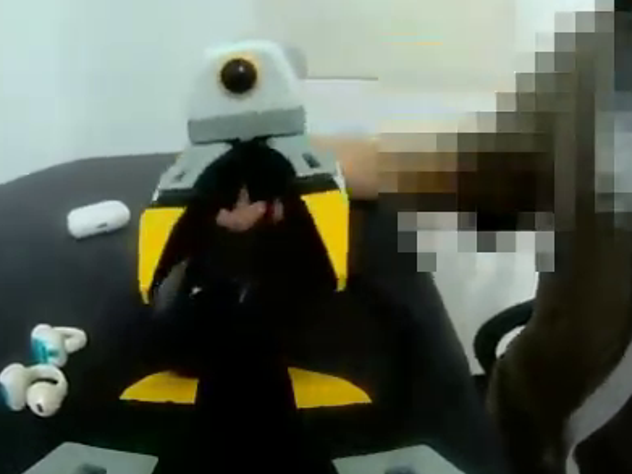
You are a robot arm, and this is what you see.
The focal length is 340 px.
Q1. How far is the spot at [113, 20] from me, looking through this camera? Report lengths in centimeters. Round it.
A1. 56

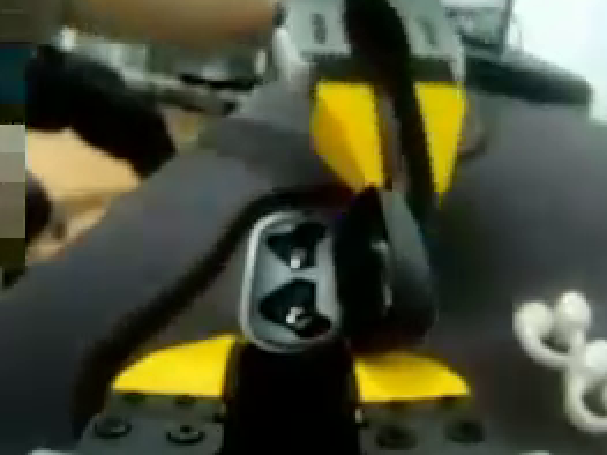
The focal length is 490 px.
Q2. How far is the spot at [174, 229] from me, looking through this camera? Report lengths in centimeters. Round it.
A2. 19

